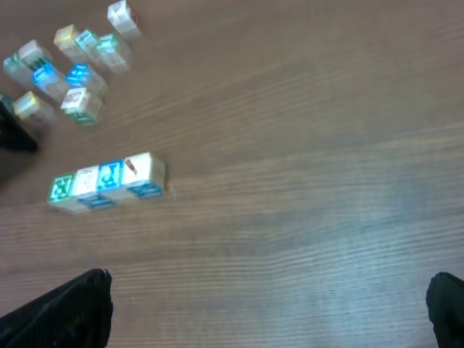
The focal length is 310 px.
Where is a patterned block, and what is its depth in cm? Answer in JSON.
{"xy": [61, 198], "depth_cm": 32.1}
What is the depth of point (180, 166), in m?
0.334
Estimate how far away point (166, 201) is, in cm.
31.9
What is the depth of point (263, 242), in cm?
27.2
